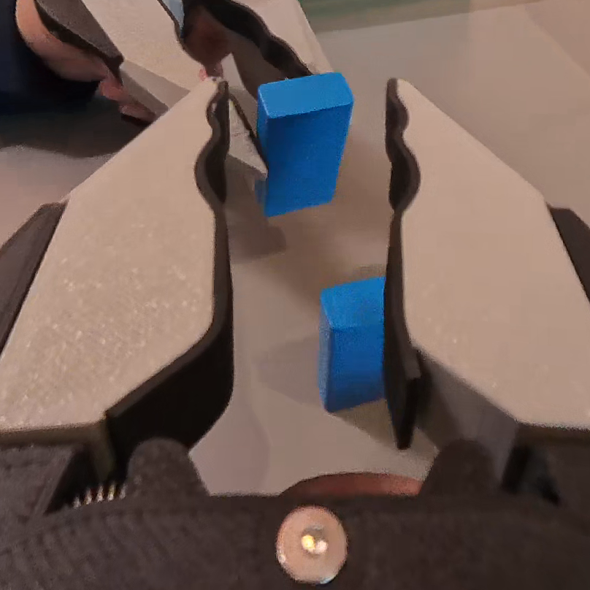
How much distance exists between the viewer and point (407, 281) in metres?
0.08

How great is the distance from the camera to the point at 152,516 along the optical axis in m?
0.06

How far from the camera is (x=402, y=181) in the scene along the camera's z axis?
10.2 cm

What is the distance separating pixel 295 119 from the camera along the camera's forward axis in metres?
0.18

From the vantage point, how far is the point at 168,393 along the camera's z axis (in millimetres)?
73

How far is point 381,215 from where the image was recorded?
287 millimetres

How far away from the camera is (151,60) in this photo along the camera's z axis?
195 millimetres

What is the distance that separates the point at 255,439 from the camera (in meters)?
0.23
